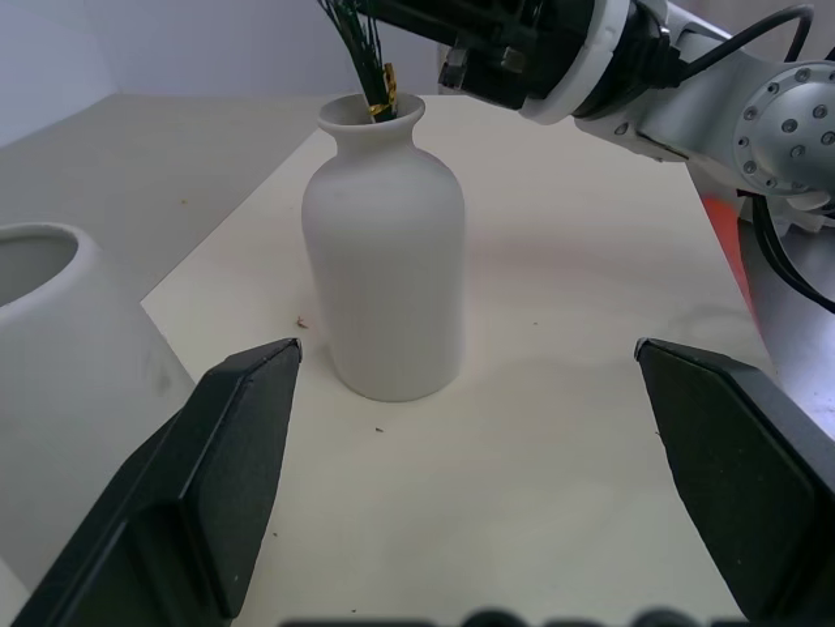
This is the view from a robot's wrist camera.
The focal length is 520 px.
Q: With the gripper opened to 0.031 metres, will the squat vase located at (385, 274) fit between the fingers?
A: No
B: Yes
A: A
Q: At what distance from the camera does the tall vase located at (59, 380) appear?
A: 0.125 metres
B: 0.453 metres
C: 0.864 metres
D: 0.238 metres
A: A
Q: depth from camera for the squat vase located at (385, 274)
A: 0.118 metres
B: 0.063 metres
C: 0.224 metres
D: 0.422 metres
A: C
